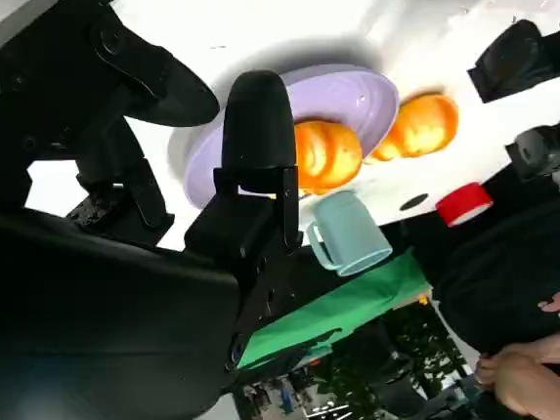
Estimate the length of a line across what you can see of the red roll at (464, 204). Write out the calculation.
Actual size ≈ 6.2 cm
Edges: (456, 190), (471, 217)
Apparent size = √((471 − 456)² + (217 − 190)²) = 31 px
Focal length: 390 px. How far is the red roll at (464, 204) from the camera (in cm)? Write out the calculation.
Distance = focal length × actual size ÷ apparent size = 390 × 6.2 ÷ 31 = 78.0 cm
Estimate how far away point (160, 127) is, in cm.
28.0
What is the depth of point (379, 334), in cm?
221.5
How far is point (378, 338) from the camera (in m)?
2.20
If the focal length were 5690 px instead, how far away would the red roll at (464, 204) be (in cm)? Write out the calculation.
Distance = focal length × actual size ÷ apparent size = 5690 × 6.2 ÷ 31 = 1138.0 cm
